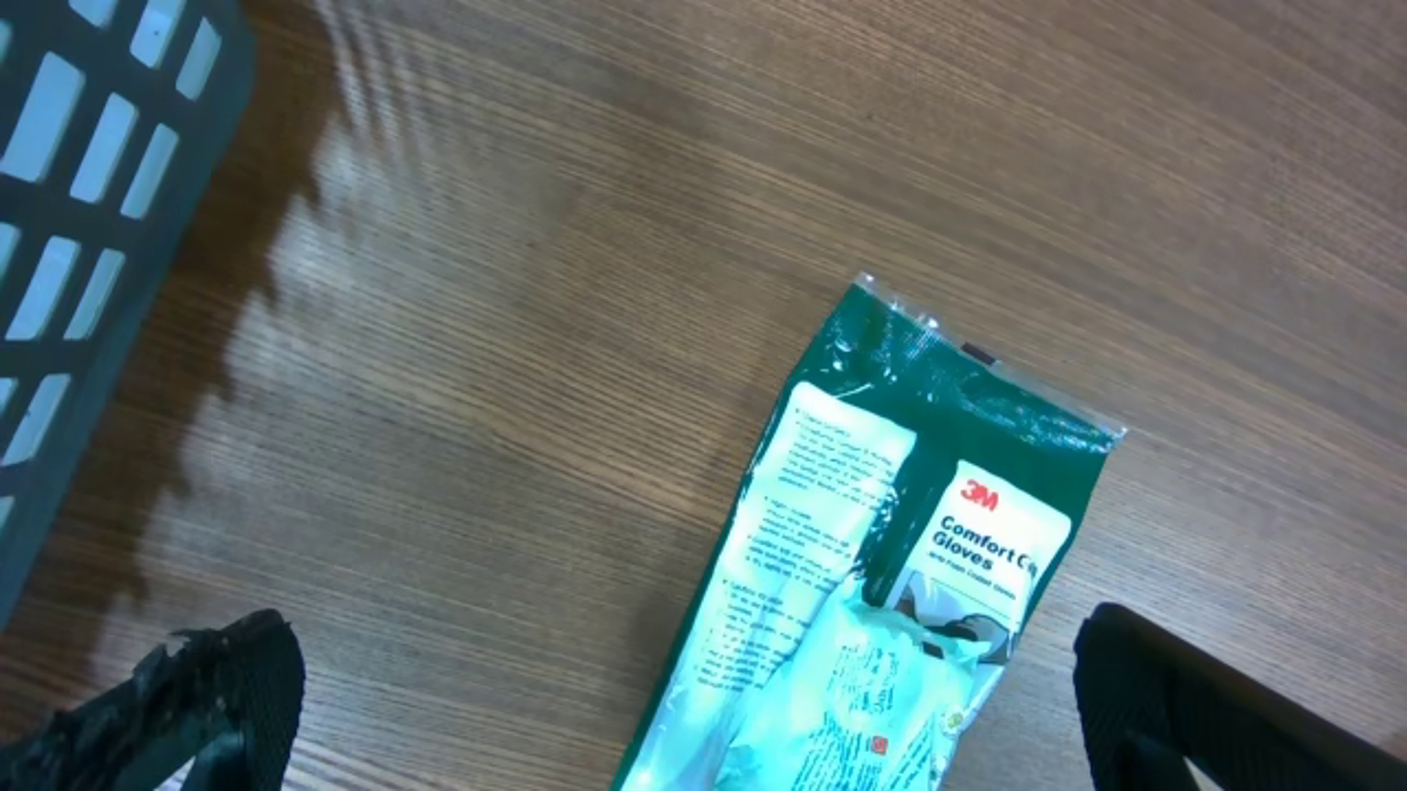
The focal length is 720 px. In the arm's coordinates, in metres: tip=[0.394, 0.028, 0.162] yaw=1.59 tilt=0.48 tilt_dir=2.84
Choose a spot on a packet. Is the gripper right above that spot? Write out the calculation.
Packet: pixel (915, 491)
Going straight down, the gripper lands at: (626, 485)
Offset right in the image ~ 0.109 m
Offset up in the image ~ -0.002 m
Image right, in the arm's axes = (cos(yaw), sin(yaw)) = (cos(1.59), sin(1.59)) = (-0.019, 1.000)
Image up, in the arm's axes = (-sin(yaw), cos(yaw)) = (-1.000, -0.019)
Move = offset right * image right + offset up * image up = 0.109 * (-0.019, 1.000) + (-0.002) * (-1.000, -0.019) = (0.000, 0.109) m
Target = tip + move = (0.394, 0.028) + (0.000, 0.109) = (0.394, 0.137) m
Distance to move = sqrt(0.000**2 + 0.109**2) = 0.109 m
Lined up (within 0.02 m)? 0.109 >= 0.02, so no
